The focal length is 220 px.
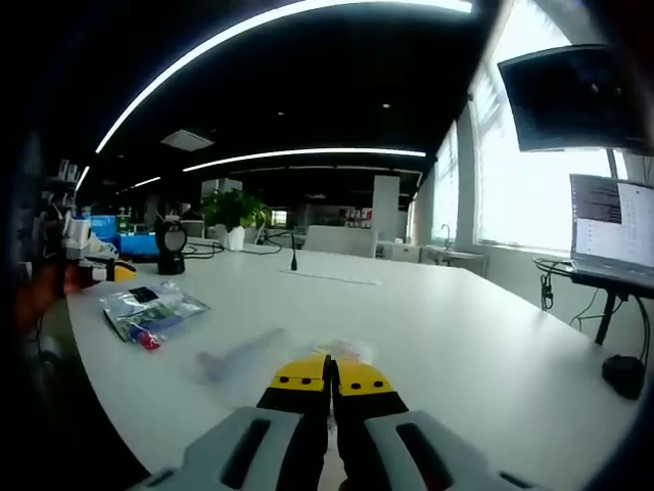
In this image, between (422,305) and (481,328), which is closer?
(481,328)

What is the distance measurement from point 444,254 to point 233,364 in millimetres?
1668

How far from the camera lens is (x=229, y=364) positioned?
6.62 inches

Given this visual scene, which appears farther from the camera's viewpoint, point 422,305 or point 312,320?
point 422,305

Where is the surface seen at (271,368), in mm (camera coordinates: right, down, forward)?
(-64, 110, 177)

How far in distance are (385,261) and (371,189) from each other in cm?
447.6

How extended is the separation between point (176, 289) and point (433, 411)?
1.276 feet

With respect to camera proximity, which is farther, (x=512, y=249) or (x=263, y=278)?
(x=512, y=249)

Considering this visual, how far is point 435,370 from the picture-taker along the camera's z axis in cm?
18.4

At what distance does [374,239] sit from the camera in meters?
1.25

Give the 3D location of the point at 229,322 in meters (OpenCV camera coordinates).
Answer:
(-0.148, 0.095, 0.254)

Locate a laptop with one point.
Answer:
(611, 230)

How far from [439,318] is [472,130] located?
2393 mm

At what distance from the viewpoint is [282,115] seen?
2.86 m

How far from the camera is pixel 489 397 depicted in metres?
0.13

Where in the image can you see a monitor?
(572, 97)

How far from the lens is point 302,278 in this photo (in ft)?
1.82

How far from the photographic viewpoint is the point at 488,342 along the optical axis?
233 mm

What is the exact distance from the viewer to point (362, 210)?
5206mm
